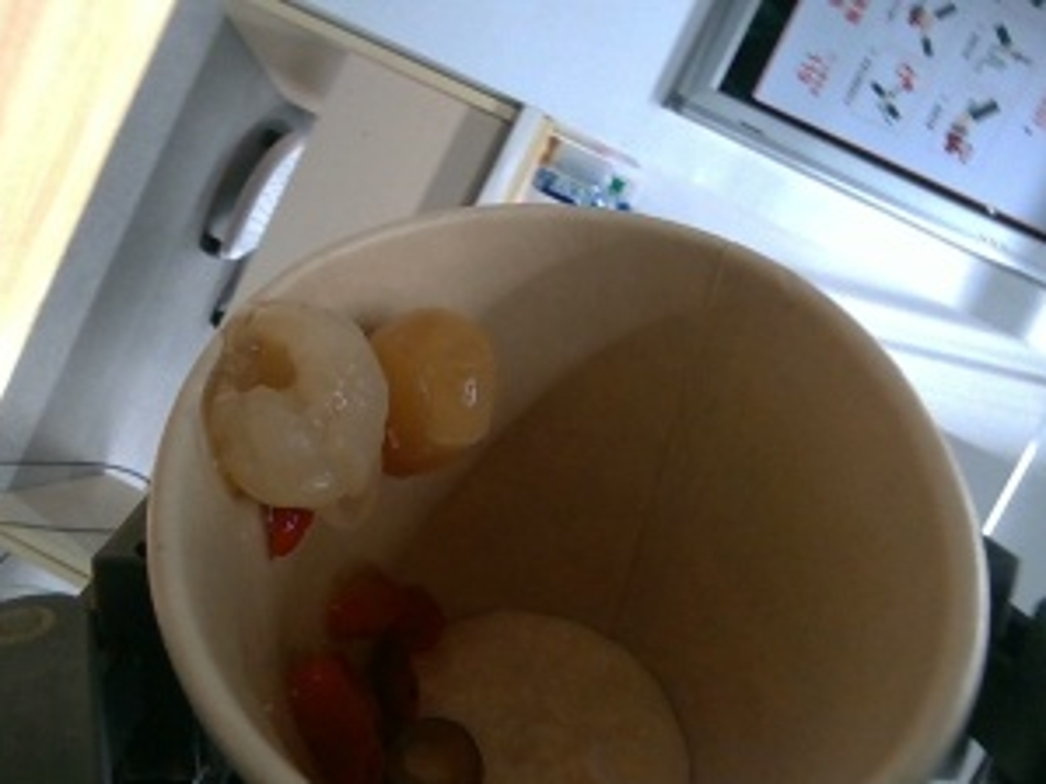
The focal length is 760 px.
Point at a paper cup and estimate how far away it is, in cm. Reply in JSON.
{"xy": [655, 386], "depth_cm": 11.2}
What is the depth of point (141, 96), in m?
1.420
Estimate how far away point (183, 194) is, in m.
1.730
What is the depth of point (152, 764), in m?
0.074
